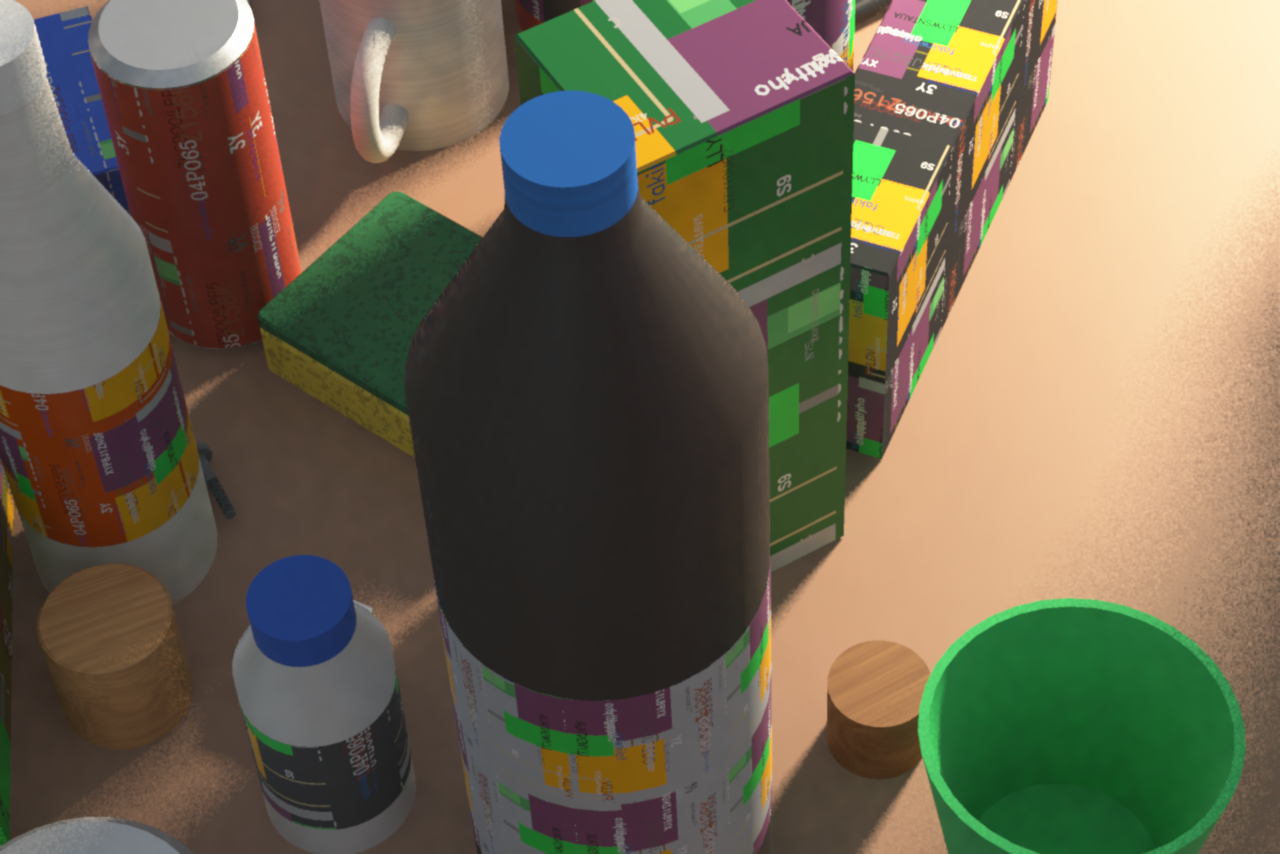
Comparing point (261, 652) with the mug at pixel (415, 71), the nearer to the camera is point (261, 652).
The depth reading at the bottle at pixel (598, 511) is sixty-eight centimetres.
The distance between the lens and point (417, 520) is ninety-eight centimetres.
